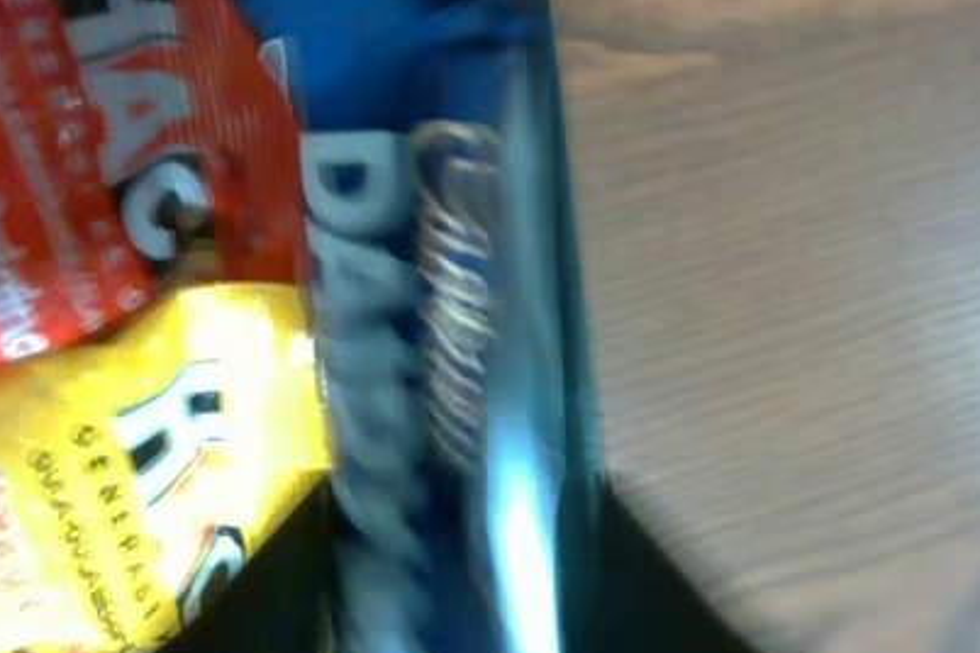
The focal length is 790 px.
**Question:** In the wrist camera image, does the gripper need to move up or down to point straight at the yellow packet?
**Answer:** down

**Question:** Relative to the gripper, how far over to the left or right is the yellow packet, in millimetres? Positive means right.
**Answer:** -67

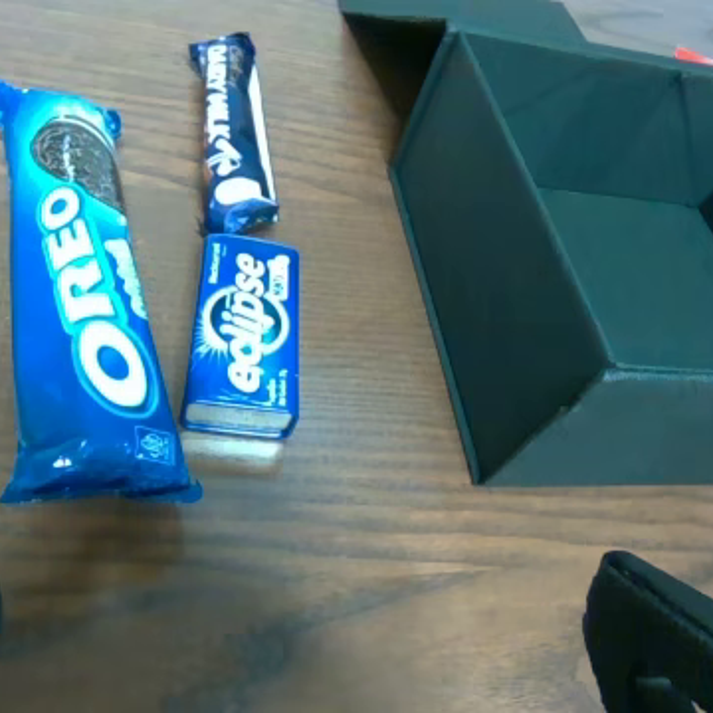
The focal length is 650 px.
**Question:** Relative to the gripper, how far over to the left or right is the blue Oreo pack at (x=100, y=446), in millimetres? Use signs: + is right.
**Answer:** -52

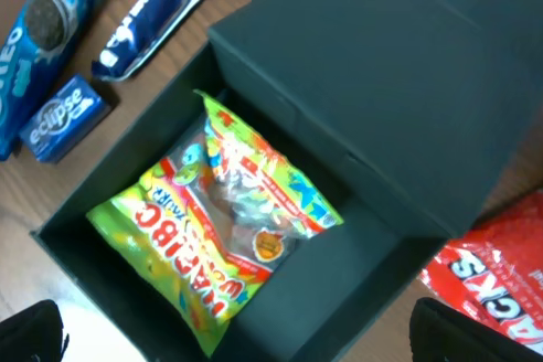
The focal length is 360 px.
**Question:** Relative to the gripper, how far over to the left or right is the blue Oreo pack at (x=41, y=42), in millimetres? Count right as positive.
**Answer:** -164

